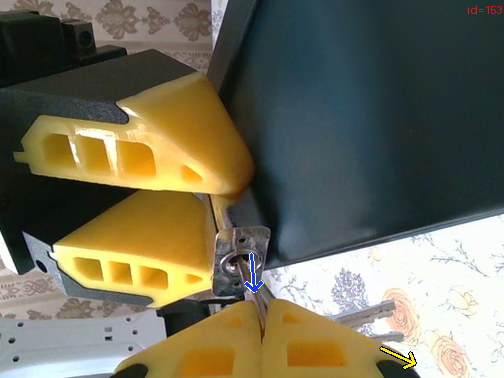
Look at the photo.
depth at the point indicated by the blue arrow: 9.6 centimetres
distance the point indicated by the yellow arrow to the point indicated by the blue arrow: 19.5 centimetres
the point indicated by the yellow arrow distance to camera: 23.7 centimetres
